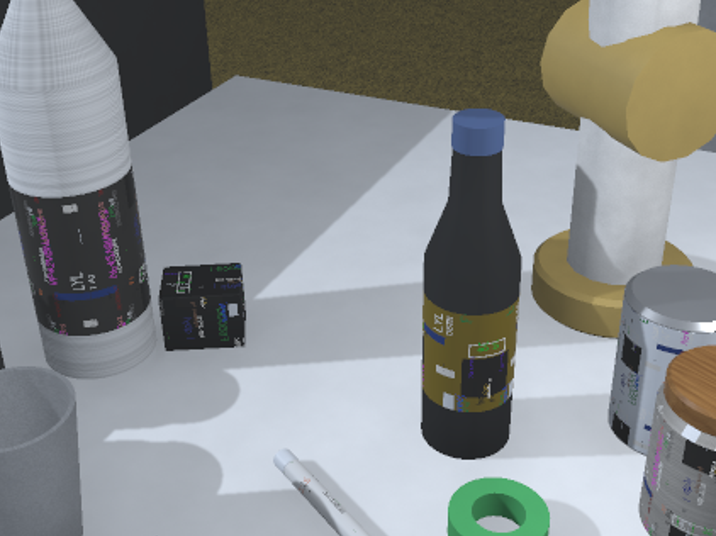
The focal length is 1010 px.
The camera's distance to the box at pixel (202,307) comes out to 76.4 centimetres.
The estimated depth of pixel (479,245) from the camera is 59.8 centimetres.
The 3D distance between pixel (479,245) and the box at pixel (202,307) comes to 25.5 centimetres.
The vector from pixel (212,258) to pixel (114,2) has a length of 39.6 centimetres.
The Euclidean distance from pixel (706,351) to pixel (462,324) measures 13.9 centimetres.
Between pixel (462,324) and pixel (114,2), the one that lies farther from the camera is pixel (114,2).
